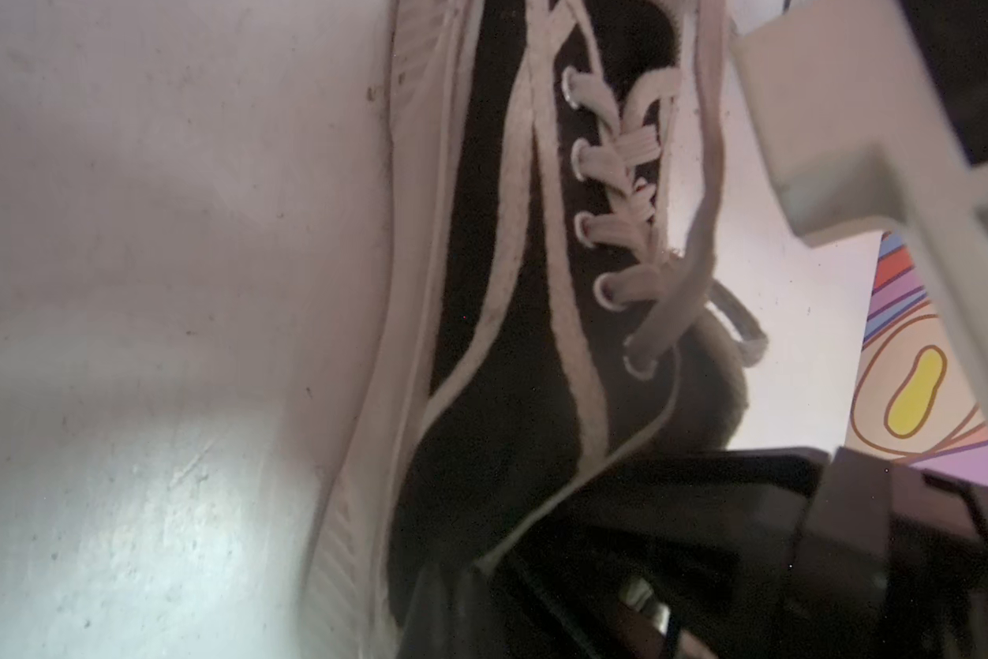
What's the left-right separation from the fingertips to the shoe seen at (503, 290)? right: 13 millimetres
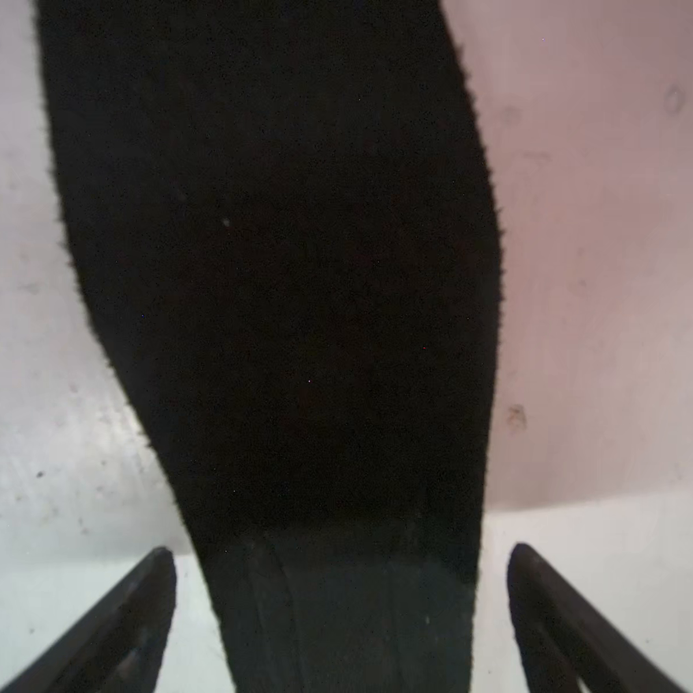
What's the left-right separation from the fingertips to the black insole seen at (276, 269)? left: 15 millimetres
